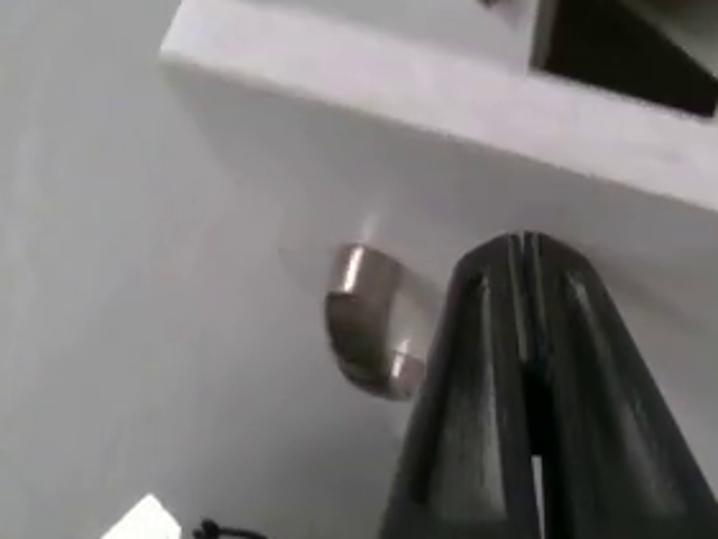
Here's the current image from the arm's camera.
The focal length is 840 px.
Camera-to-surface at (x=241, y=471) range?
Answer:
Approximately 89.5 cm
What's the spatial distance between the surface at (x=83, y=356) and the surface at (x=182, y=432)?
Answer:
Approximately 14.7 cm
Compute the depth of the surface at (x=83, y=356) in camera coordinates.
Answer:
Approximately 96.3 cm
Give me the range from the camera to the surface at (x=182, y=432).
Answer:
Approximately 91.8 cm
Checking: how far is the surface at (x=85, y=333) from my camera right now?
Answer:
Approximately 96.7 cm
